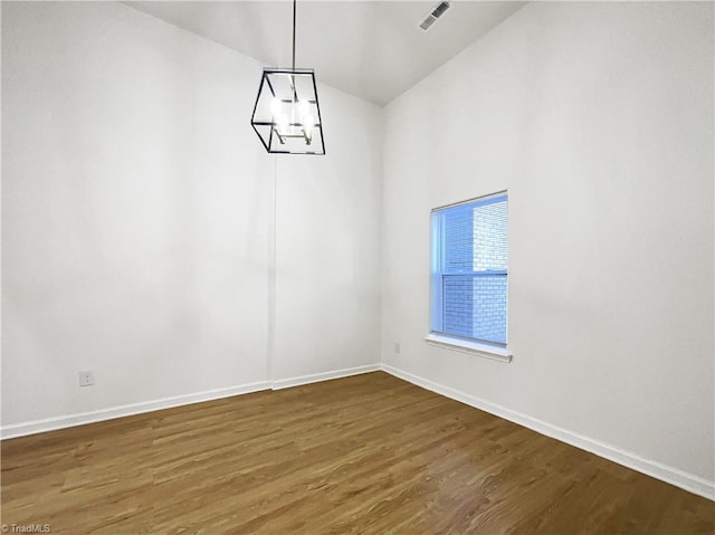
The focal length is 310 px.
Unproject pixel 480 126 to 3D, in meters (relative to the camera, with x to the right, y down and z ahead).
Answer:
(1.19, -1.36, 3.00)

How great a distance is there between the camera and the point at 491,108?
2918mm

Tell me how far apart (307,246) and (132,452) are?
240 centimetres

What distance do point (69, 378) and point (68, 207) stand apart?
1.38 metres

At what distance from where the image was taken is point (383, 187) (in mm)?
4281

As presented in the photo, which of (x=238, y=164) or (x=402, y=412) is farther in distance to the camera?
(x=238, y=164)

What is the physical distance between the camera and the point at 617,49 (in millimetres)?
2115

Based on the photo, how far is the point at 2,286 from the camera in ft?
7.54

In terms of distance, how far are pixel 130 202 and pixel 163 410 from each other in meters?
1.90

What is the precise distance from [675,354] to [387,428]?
1931 mm

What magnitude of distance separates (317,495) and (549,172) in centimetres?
275

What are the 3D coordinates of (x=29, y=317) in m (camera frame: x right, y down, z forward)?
(-2.50, 0.38, 2.37)

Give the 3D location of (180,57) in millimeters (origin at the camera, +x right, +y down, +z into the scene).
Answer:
(-1721, -2042, 3021)

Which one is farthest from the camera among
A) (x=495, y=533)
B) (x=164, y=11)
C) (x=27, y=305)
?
(x=164, y=11)

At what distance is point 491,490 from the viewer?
173cm

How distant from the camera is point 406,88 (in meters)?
3.92

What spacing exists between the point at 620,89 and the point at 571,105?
0.30 meters

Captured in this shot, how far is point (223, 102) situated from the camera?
3.23 meters

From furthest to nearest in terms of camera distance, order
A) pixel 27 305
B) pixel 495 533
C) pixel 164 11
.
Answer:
pixel 164 11, pixel 27 305, pixel 495 533

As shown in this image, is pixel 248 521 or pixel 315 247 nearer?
pixel 248 521

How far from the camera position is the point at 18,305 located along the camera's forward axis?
234 centimetres

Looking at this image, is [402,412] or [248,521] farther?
[402,412]

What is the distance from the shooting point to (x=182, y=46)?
3037 millimetres
